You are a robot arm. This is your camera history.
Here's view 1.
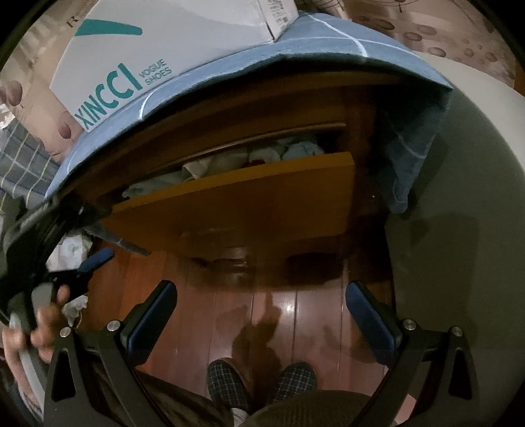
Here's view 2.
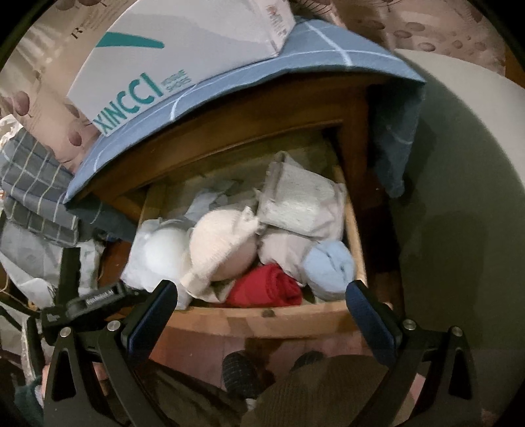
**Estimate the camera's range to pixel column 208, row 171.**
392 mm

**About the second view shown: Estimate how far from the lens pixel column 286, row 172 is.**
219 mm

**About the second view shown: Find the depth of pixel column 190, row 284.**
207 mm

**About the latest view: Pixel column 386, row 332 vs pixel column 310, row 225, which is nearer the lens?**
pixel column 386, row 332

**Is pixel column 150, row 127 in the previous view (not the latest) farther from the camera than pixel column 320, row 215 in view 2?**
no

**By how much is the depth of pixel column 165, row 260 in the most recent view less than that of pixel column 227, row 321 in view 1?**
269 mm

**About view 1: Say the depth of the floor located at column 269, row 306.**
508 mm

